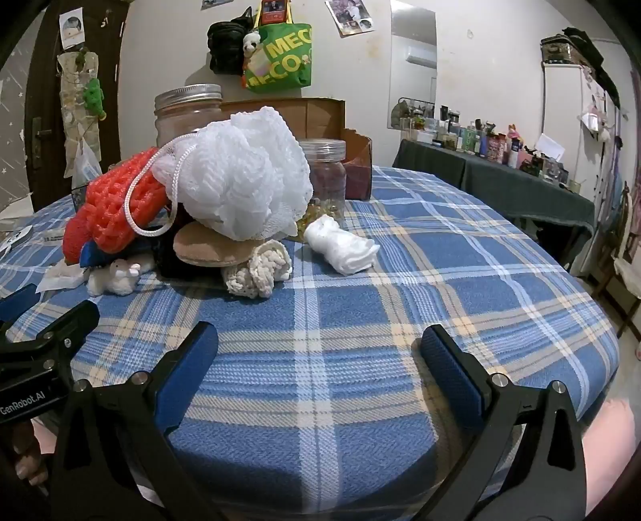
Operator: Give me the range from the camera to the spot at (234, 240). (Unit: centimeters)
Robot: 12.1
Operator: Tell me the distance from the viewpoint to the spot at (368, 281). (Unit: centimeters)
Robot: 15.0
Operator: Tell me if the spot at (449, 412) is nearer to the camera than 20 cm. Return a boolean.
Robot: true
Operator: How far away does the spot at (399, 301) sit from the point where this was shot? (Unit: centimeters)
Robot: 13.3
